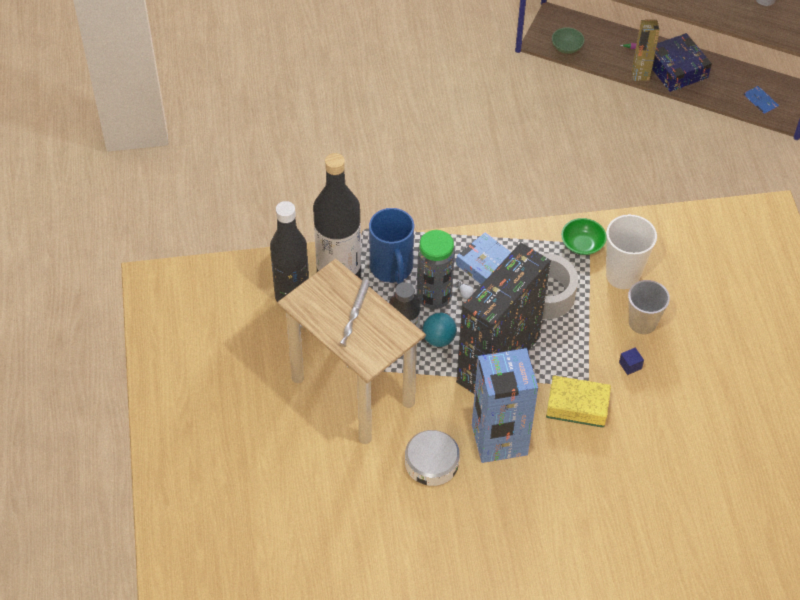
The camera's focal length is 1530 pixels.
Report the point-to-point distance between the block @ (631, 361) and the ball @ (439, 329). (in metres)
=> 0.32 meters
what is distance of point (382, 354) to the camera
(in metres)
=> 2.28 meters
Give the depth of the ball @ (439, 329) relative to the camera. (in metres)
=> 2.49 meters
